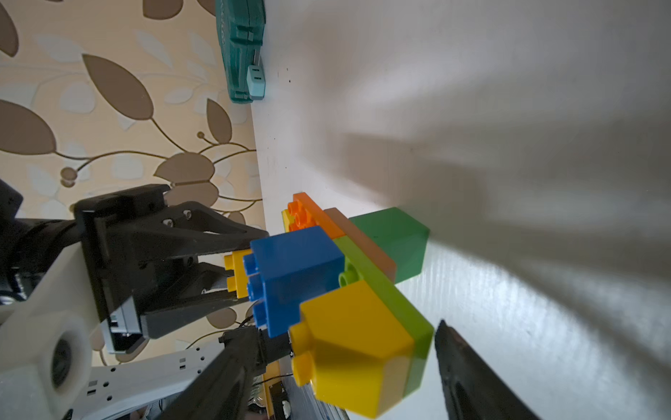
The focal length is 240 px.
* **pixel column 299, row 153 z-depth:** 0.306 metres
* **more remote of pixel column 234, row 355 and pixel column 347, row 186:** pixel column 347, row 186
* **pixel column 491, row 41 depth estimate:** 0.093 metres
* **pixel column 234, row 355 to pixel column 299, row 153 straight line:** 0.251 metres
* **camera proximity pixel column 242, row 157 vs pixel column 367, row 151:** pixel column 367, row 151
